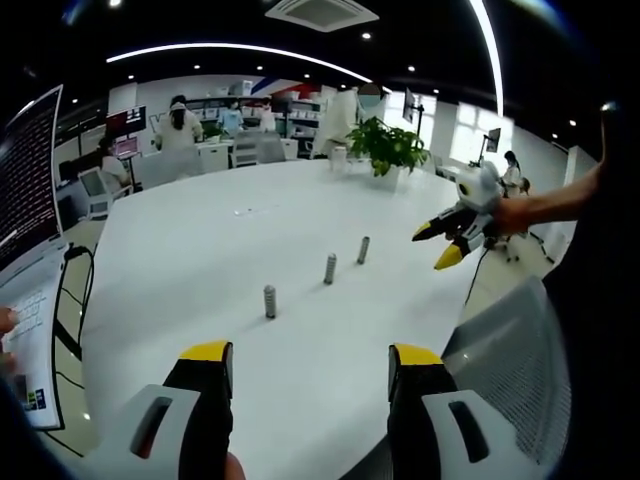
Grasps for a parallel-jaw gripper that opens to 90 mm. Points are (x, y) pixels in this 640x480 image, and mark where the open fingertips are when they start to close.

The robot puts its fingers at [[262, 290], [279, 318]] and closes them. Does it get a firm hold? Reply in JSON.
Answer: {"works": true}

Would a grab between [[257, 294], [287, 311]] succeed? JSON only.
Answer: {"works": true}

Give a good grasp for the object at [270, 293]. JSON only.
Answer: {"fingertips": [[253, 303], [287, 303]]}

